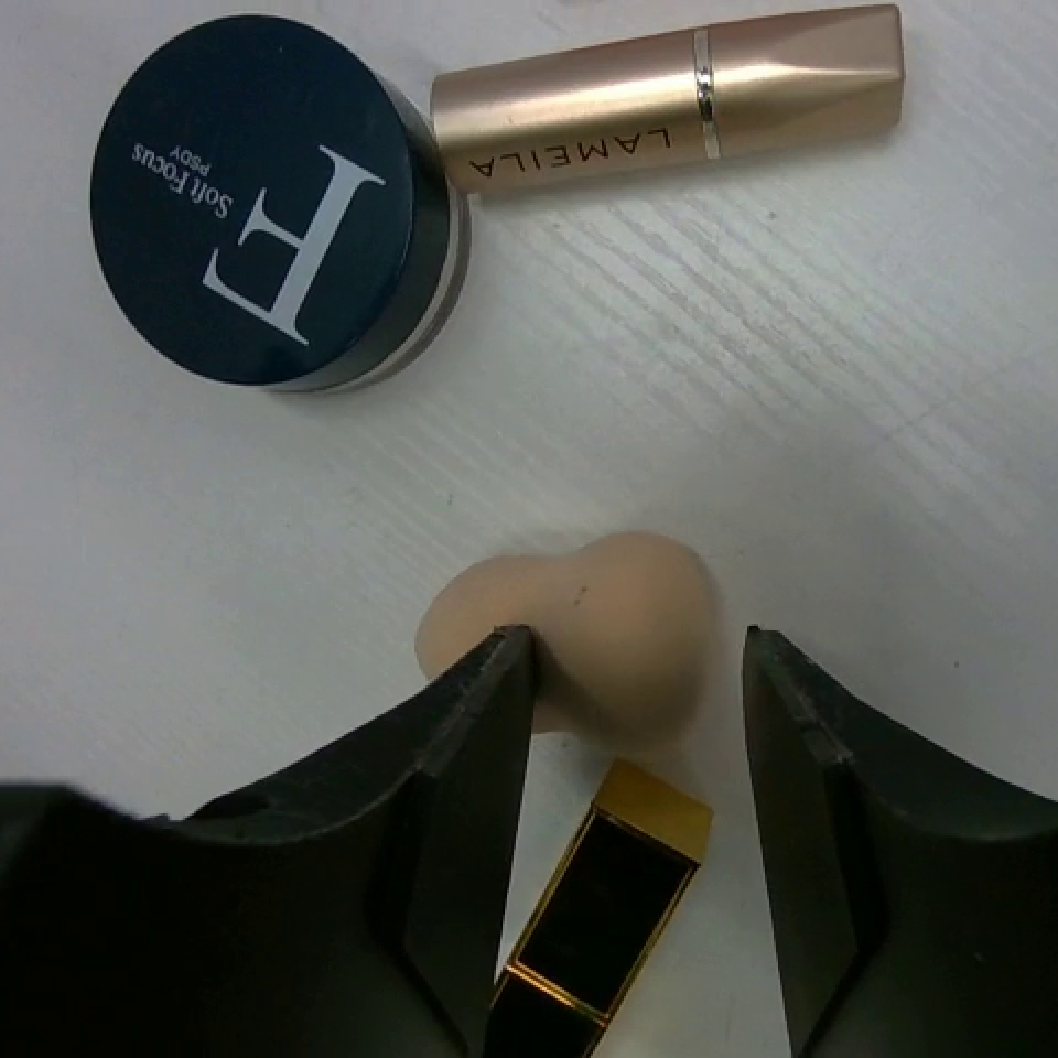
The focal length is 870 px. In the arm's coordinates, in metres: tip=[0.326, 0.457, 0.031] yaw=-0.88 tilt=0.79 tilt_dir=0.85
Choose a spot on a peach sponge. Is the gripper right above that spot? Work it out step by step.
Peach sponge: at (578, 629)
Where the gripper would land: (636, 647)
Offset right in the image ≈ -0.009 m
Offset up in the image ≈ 0.003 m
Image right, in the arm's axes = (cos(yaw), sin(yaw)) = (cos(-0.88), sin(-0.88)) = (0.637, -0.771)
Image up, in the arm's axes = (-sin(yaw), cos(yaw)) = (0.771, 0.637)
Move = offset right × image right + offset up × image up = -0.009 × (0.637, -0.771) + 0.003 × (0.771, 0.637) = (-0.003, 0.009) m
New position = tip + move = (0.326, 0.457) + (-0.003, 0.009) = (0.323, 0.466) m
Distance to move = √((-0.003)² + 0.009²) = 0.009 m
Lined up (within 0.02 m)? 0.009 < 0.02, so yes
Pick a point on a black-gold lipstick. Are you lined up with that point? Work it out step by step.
Black-gold lipstick: at (600, 915)
Where the gripper would land: (636, 647)
Offset right in the image ≈ -0.008 m
Offset up in the image ≈ -0.050 m
Image right, in the arm's axes = (cos(yaw), sin(yaw)) = (cos(-0.88), sin(-0.88)) = (0.637, -0.771)
Image up, in the arm's axes = (-sin(yaw), cos(yaw)) = (0.771, 0.637)
Move = offset right × image right + offset up × image up = -0.008 × (0.637, -0.771) + (-0.050) × (0.771, 0.637) = (-0.044, -0.026) m
New position = tip + move = (0.326, 0.457) + (-0.044, -0.026) = (0.282, 0.431) m
Distance to move = √((-0.044)² + (-0.026)²) = 0.051 m
Lined up (within 0.02 m)? 0.051 ≥ 0.02, so no
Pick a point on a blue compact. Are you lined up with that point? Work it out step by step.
Blue compact: at (270, 199)
Where the gripper would land: (636, 647)
Offset right in the image ≈ -0.062 m
Offset up in the image ≈ 0.077 m
Image right, in the arm's axes = (cos(yaw), sin(yaw)) = (cos(-0.88), sin(-0.88)) = (0.637, -0.771)
Image up, in the arm's axes = (-sin(yaw), cos(yaw)) = (0.771, 0.637)
Move = offset right × image right + offset up × image up = -0.062 × (0.637, -0.771) + 0.077 × (0.771, 0.637) = (0.020, 0.097) m
New position = tip + move = (0.326, 0.457) + (0.020, 0.097) = (0.346, 0.554) m
Distance to move = √(0.020² + 0.097²) = 0.099 m
Lined up (within 0.02 m)? 0.099 ≥ 0.02, so no
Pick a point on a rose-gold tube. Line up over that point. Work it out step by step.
Rose-gold tube: at (664, 98)
Where the gripper would land: (636, 647)
Offset right in the image ≈ 0.006 m
Offset up in the image ≈ 0.091 m
Image right, in the arm's axes = (cos(yaw), sin(yaw)) = (cos(-0.88), sin(-0.88)) = (0.637, -0.771)
Image up, in the arm's axes = (-sin(yaw), cos(yaw)) = (0.771, 0.637)
Move = offset right × image right + offset up × image up = 0.006 × (0.637, -0.771) + 0.091 × (0.771, 0.637) = (0.074, 0.053) m
New position = tip + move = (0.326, 0.457) + (0.074, 0.053) = (0.400, 0.510) m
Distance to move = √(0.074² + 0.053²) = 0.091 m
Lined up before the move (within 0.02 m)? 0.091 ≥ 0.02, so no
